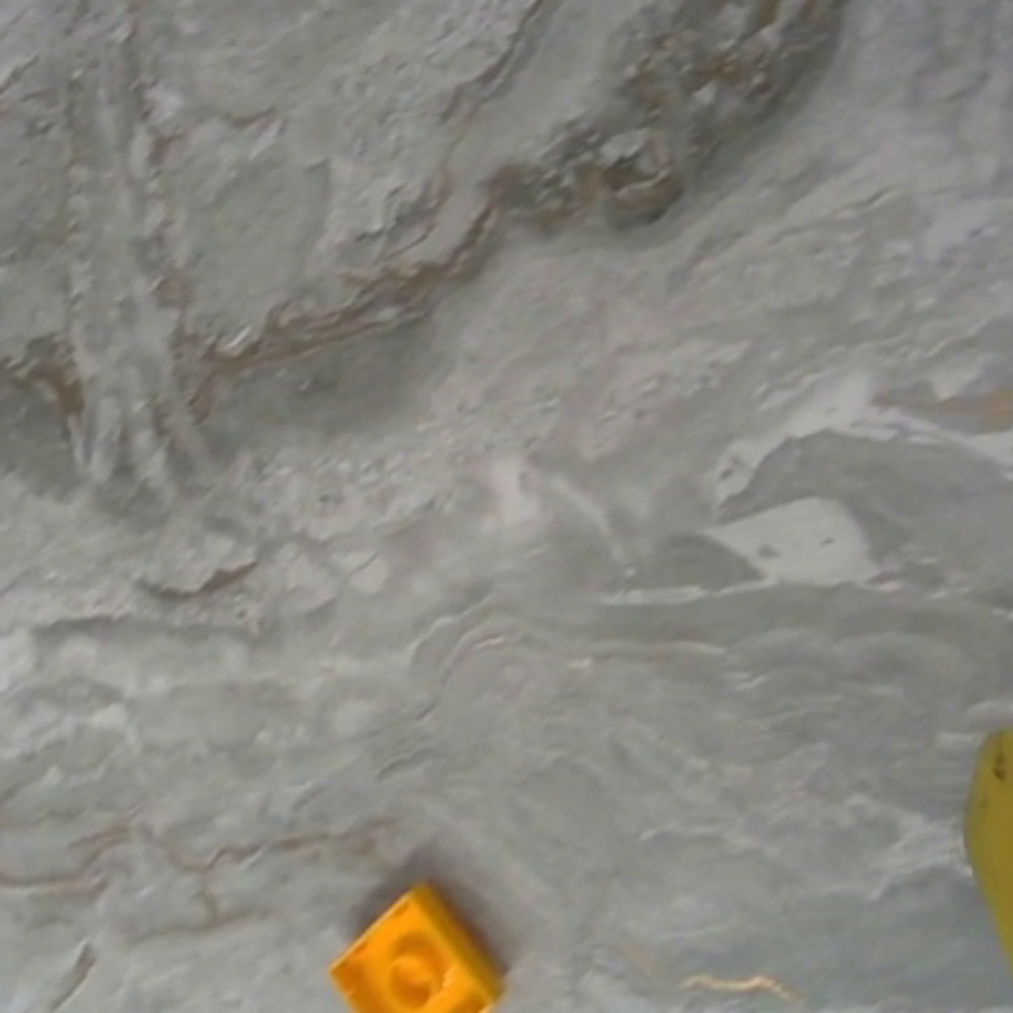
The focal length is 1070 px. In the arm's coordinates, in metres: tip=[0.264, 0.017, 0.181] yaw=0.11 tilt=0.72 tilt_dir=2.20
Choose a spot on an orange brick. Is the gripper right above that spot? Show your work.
Orange brick: at (416, 973)
Where the gripper would land: (737, 646)
Error right in the image ≈ -0.080 m
Error up in the image ≈ -0.078 m
Image right, in the arm's axes = (cos(yaw), sin(yaw)) = (cos(0.11), sin(0.11)) = (0.994, 0.110)
Image up, in the arm's axes = (-sin(yaw), cos(yaw)) = (-0.110, 0.994)
Move = error right × image right + error up × image up = -0.080 × (0.994, 0.110) + (-0.078) × (-0.110, 0.994) = (-0.071, -0.086) m
Target = tip + move = (0.264, 0.017) + (-0.071, -0.086) = (0.193, -0.069) m
Length of the move = √((-0.071)² + (-0.086)²) = 0.112 m
Lined up (within 0.02 m)? 0.112 ≥ 0.02, so no
